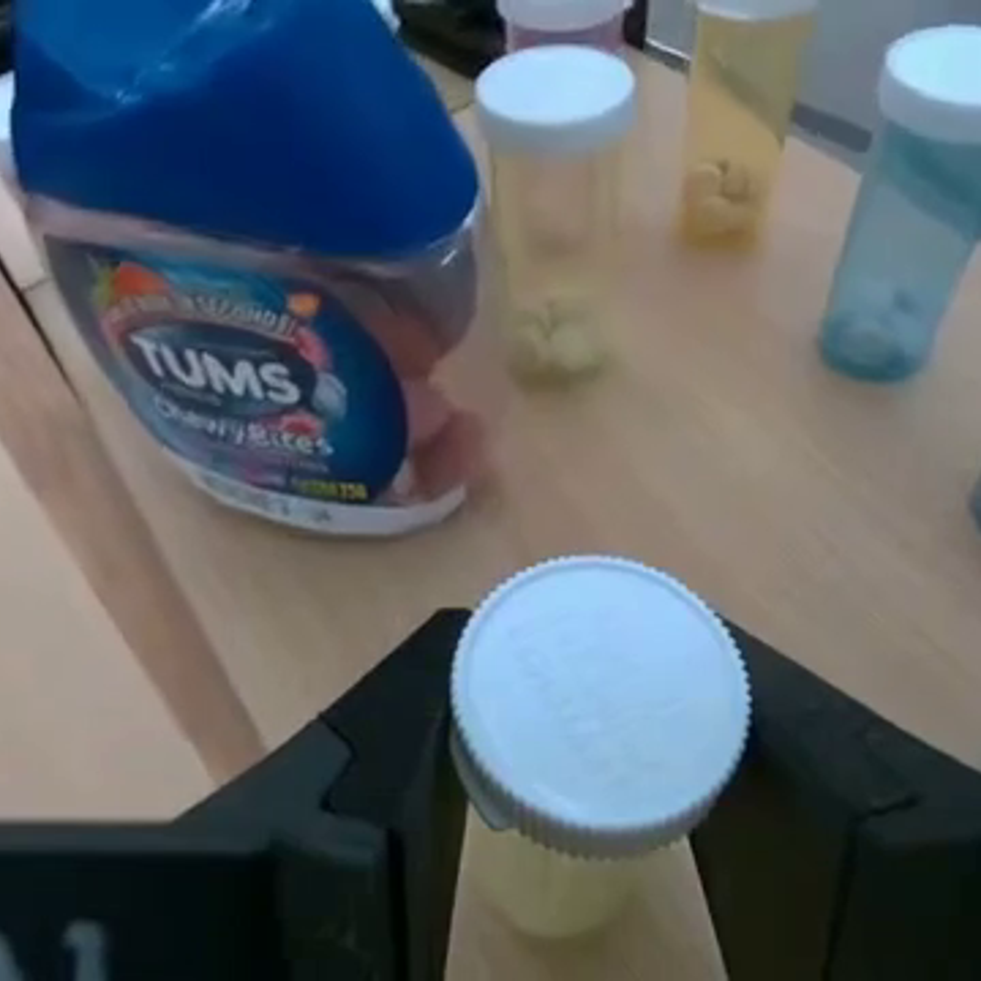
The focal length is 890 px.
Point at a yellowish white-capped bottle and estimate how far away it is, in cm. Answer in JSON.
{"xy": [750, 44], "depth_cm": 17.8}
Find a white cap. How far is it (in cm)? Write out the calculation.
Position in the image: (598, 677)
Edge pixels: (600, 557), (600, 857)
Size in the image = 857 − 557 = 300 px
True size ≈ 2.7 cm
Distance = focal length × true size ÷ size in the image = 890 × 2.7 ÷ 300 = 8.0 cm
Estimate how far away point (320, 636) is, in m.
0.16
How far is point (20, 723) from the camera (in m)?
0.20
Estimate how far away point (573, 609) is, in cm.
8.2
